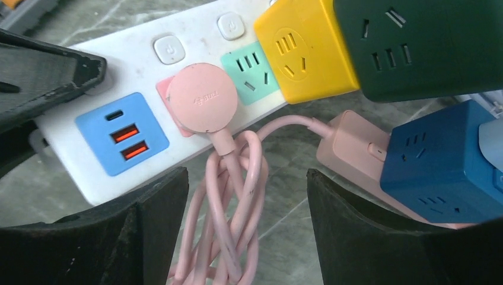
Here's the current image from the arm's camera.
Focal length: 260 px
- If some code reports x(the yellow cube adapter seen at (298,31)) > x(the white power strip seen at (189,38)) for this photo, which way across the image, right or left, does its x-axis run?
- Right.
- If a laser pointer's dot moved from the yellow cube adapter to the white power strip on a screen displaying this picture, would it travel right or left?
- Left.
